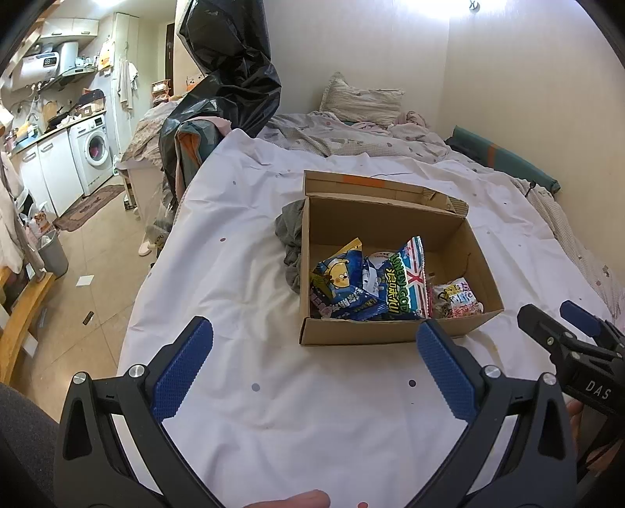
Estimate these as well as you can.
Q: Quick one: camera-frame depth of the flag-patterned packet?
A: 25.8 centimeters
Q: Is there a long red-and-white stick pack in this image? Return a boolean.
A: False
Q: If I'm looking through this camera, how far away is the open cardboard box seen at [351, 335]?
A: 26.7 centimeters
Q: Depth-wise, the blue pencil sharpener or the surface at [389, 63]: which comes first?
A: Blue pencil sharpener not visible
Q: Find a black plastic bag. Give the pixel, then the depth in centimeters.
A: [231, 86], 70.4 centimeters
